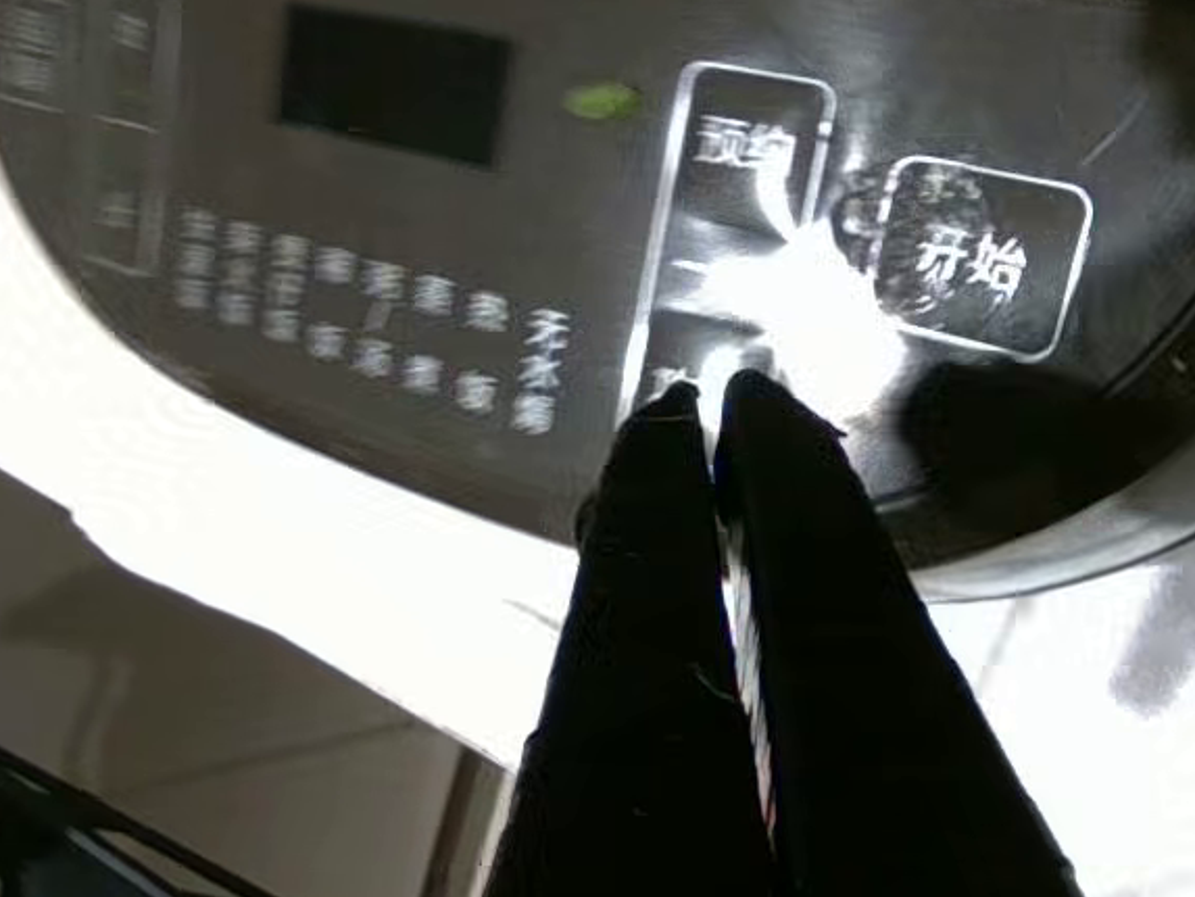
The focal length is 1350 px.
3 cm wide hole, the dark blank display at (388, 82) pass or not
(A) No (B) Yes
(B)

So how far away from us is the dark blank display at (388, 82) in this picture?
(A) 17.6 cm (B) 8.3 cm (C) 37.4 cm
(A)

